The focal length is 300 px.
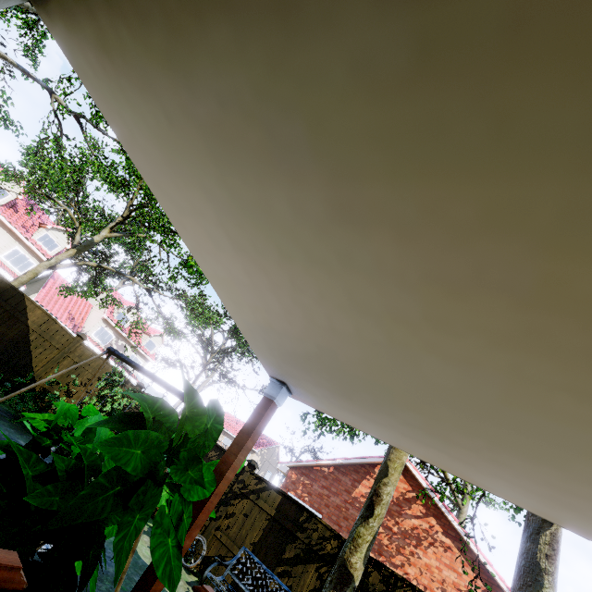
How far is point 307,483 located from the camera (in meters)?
15.1

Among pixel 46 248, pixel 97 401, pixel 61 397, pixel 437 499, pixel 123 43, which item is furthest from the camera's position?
pixel 46 248

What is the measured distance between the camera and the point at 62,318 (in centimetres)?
2859

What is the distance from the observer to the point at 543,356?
105 centimetres

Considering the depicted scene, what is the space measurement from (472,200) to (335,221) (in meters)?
0.46

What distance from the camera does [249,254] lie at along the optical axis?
5.31 ft

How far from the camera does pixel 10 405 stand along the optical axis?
27.6ft

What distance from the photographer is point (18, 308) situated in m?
8.16

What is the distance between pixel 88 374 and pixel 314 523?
843cm

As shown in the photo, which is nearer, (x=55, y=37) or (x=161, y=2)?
(x=161, y=2)

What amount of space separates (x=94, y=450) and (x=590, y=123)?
9.62ft

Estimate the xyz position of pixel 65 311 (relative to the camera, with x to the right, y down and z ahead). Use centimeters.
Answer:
(-2290, 151, 2938)

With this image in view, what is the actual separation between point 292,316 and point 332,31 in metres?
1.37

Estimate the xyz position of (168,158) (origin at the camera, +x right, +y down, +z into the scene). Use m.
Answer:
(-0.61, -0.65, 1.41)

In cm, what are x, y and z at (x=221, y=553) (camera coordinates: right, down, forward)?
(-172, 596, 685)

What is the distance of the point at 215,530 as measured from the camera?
283 inches

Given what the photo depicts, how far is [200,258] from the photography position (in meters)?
1.97

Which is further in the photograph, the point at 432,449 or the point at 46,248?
the point at 46,248

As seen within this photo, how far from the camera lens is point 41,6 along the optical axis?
118 centimetres

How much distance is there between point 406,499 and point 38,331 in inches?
618

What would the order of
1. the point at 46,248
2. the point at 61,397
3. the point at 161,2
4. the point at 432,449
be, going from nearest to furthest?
the point at 161,2
the point at 432,449
the point at 61,397
the point at 46,248

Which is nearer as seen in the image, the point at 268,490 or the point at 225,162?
the point at 225,162

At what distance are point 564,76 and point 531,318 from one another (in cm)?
69
